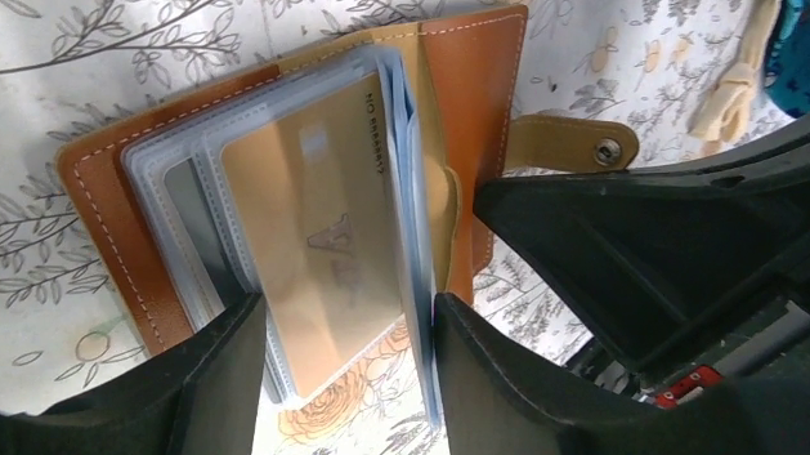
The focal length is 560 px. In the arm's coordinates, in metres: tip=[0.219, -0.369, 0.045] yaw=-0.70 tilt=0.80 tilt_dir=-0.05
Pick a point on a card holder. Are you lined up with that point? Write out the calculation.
Card holder: at (460, 50)
Where the gripper would land if lowered vertically: (321, 276)
Error right in the image ≈ 0.055 m
Error up in the image ≈ 0.058 m
Image right, in the arm's axes = (cos(yaw), sin(yaw)) = (cos(-0.70), sin(-0.70)) = (0.765, -0.644)
Image up, in the arm's axes = (-sin(yaw), cos(yaw)) = (0.644, 0.765)
Move = error right × image right + error up × image up = 0.055 × (0.765, -0.644) + 0.058 × (0.644, 0.765) = (0.079, 0.009) m
New position = tip + move = (0.219, -0.369) + (0.079, 0.009) = (0.298, -0.360) m
Distance to move = √(0.079² + 0.009²) = 0.080 m
Lined up (within 0.02 m)? 0.080 ≥ 0.02, so no
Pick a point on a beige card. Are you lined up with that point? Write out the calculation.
Beige card: at (308, 166)
Where the gripper would land if lowered vertically: (321, 276)
Error right in the image ≈ -0.003 m
Error up in the image ≈ 0.034 m
Image right, in the arm's axes = (cos(yaw), sin(yaw)) = (cos(-0.70), sin(-0.70)) = (0.765, -0.644)
Image up, in the arm's axes = (-sin(yaw), cos(yaw)) = (0.644, 0.765)
Move = error right × image right + error up × image up = -0.003 × (0.765, -0.644) + 0.034 × (0.644, 0.765) = (0.020, 0.028) m
New position = tip + move = (0.219, -0.369) + (0.020, 0.028) = (0.239, -0.341) m
Distance to move = √(0.020² + 0.028²) = 0.034 m
Lined up (within 0.02 m)? 0.034 ≥ 0.02, so no
